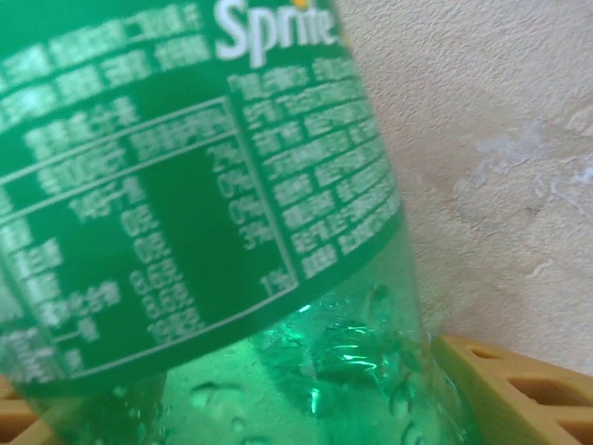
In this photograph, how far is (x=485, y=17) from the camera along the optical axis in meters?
0.071

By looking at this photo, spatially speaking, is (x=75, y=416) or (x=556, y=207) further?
(x=556, y=207)

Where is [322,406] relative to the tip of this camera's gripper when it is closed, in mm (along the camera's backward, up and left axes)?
(30, 1, -4)

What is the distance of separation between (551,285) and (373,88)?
0.060 meters

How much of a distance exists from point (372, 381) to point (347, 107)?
5.1 cm

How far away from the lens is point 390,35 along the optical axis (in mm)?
75

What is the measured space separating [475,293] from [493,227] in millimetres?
17

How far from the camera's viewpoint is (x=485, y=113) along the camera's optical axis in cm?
7.6

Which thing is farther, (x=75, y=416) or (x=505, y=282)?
(x=505, y=282)

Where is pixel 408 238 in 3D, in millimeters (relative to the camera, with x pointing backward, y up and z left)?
(-84, -4, -26)

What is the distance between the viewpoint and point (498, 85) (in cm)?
7.4

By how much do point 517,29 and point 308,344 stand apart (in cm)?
7.2

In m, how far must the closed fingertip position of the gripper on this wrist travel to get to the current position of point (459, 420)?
0.039

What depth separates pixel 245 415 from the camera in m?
0.061

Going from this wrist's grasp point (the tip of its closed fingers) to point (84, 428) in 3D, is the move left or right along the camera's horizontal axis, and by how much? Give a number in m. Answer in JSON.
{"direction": "left", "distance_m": 0.035}

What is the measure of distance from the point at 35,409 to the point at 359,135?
7.1 cm

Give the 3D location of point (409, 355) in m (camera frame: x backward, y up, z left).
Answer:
(-0.073, -0.027, -0.023)

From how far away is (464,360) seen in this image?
0.249ft

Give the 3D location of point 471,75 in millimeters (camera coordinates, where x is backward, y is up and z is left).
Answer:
(-74, 30, -36)

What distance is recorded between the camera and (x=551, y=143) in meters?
0.075

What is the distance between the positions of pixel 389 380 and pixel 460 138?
52 mm

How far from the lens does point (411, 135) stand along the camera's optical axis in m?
0.080

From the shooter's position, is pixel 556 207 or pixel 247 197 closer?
pixel 247 197

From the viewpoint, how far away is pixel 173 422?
0.202ft
